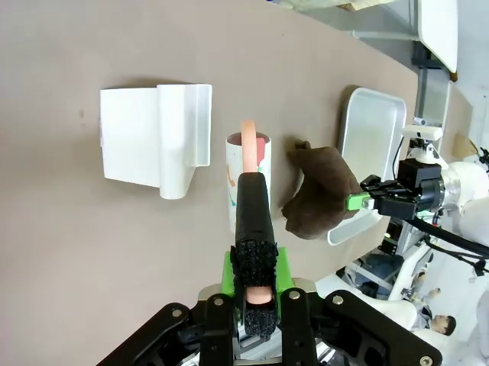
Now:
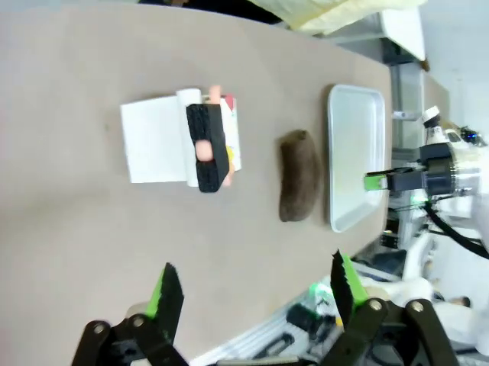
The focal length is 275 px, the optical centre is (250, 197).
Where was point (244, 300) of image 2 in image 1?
hidden
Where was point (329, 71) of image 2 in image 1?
[353, 70]
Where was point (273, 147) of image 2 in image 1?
[275, 149]
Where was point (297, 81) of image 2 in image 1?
[314, 77]
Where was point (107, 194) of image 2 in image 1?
[77, 187]
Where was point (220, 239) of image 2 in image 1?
[200, 243]
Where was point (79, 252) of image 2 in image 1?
[45, 244]
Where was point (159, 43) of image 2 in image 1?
[154, 20]
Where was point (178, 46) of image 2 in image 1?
[177, 24]
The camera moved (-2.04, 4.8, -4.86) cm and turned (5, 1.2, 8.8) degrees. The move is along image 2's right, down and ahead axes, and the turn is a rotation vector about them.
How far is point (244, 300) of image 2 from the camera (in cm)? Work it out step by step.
Match in image 1: hidden, so can't triangulate
Depth by eye ≈ 52.2 cm
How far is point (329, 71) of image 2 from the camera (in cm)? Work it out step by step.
Match in image 1: (353, 70)
Lens distortion: too large to triangulate
Depth by eye ≈ 57.9 cm
